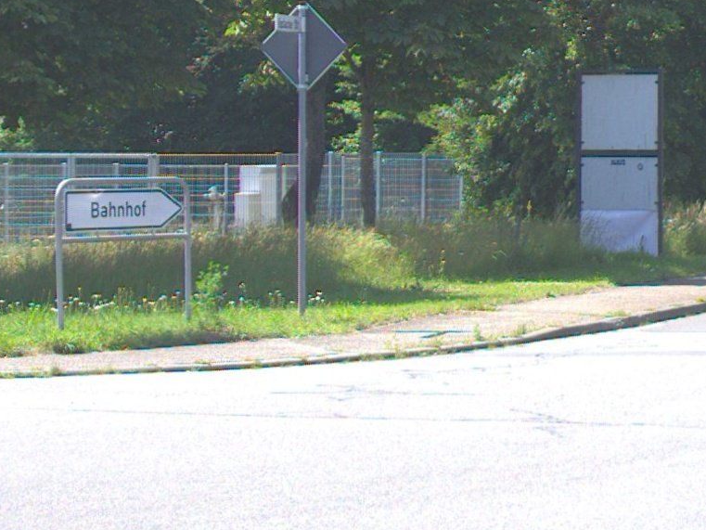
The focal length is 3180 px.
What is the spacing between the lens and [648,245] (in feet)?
136

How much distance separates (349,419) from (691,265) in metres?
20.6

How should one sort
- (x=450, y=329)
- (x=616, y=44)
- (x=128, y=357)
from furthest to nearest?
(x=616, y=44)
(x=450, y=329)
(x=128, y=357)

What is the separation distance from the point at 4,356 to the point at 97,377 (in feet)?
7.79

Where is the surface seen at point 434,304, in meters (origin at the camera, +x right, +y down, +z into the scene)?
(0.77, 0.37, 29.89)

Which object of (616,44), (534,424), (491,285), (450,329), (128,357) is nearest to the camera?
(534,424)

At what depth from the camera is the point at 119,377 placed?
73.5ft

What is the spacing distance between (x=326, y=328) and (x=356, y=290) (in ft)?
18.3

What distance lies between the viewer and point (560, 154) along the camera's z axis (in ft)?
193

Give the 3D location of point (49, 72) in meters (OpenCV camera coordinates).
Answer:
(-3.07, -1.93, 32.26)

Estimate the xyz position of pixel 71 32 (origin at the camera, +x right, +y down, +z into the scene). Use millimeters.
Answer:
(-2896, -2380, 32890)

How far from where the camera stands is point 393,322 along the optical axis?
28.6 meters

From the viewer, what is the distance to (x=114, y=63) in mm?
34219

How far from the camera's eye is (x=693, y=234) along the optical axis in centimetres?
4496

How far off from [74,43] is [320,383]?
42.9 ft

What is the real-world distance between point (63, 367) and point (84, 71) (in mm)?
11001

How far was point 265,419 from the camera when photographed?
725 inches

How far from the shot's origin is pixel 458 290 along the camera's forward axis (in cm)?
3308

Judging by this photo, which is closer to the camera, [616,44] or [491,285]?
[491,285]

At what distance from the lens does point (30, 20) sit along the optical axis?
33.2 metres

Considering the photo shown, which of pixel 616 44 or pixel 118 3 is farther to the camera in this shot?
pixel 616 44

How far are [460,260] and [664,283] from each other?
251 cm

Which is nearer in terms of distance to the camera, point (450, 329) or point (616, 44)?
point (450, 329)
